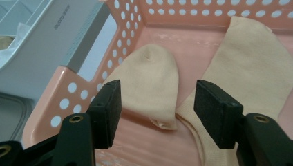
27 cm — is the longer sock @ <249, 65> closer than that to the camera? Answer yes or no.
yes
How far does the smaller sock @ <150, 86> sit from pixel <285, 66>, in centimetres?
13.5 cm
How far into the scene is the smaller sock @ <150, 86>, counting from the camera, in centimetres?
16.5 cm
Would pixel <241, 122> be more than 5 cm from the camera in this shot? Answer yes or no.
yes
How far away does pixel <200, 125> sit from the point where this was shot, in centimetres?
14.7 cm
